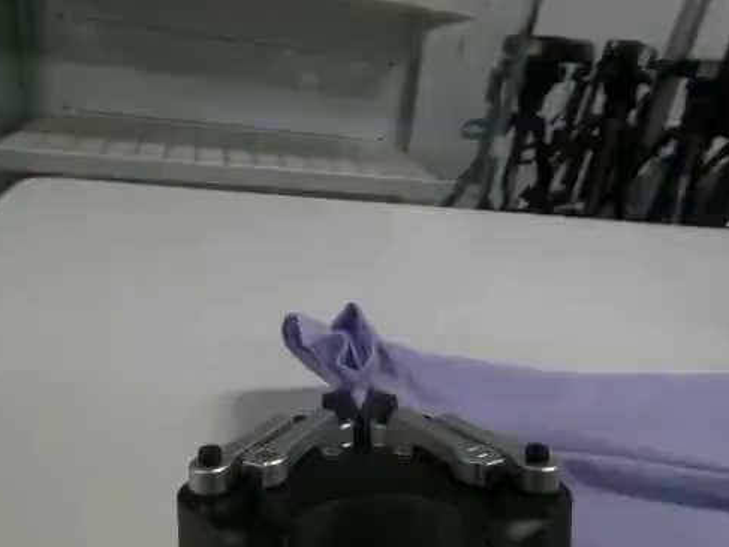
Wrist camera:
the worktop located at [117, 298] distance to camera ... 34.0 cm
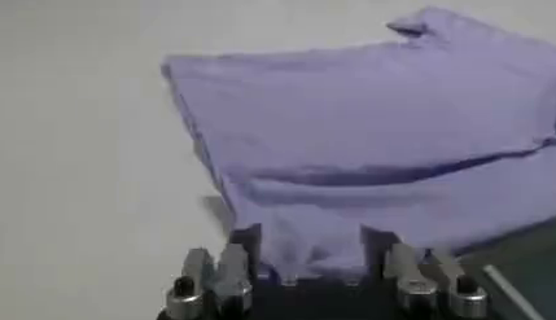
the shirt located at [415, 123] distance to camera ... 40.4 cm
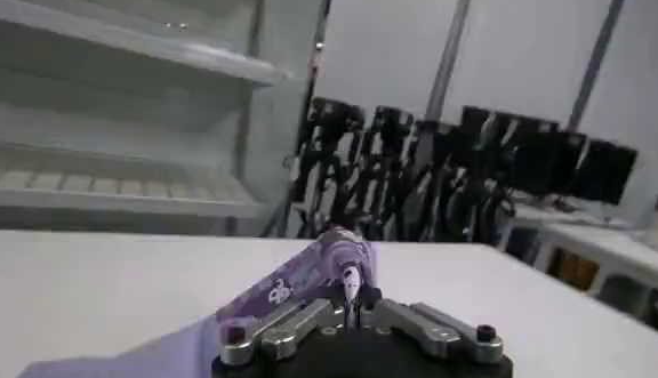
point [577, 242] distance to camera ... 137.8 cm
